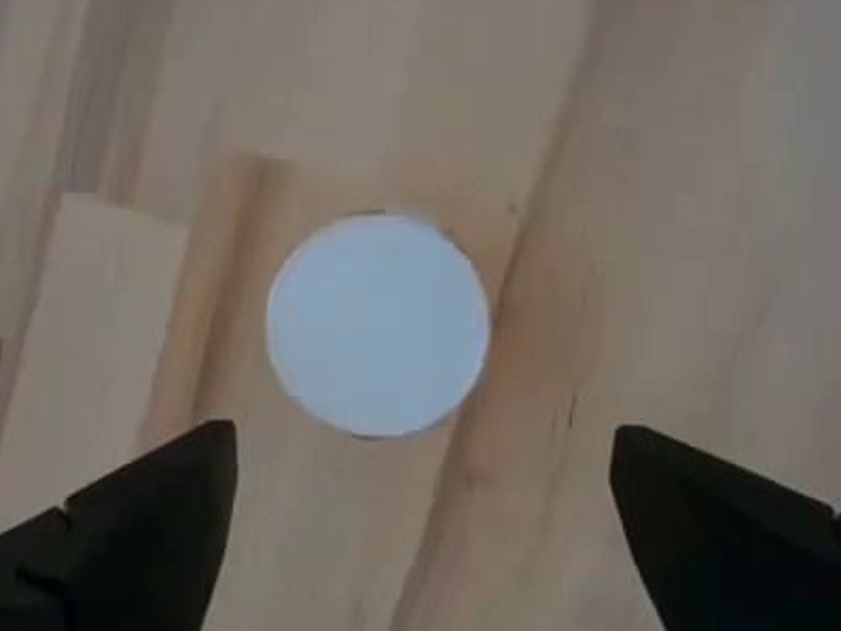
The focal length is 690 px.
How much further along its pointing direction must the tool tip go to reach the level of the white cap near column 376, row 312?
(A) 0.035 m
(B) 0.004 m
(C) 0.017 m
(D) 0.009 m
A

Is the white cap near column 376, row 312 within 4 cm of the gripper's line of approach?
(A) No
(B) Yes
B

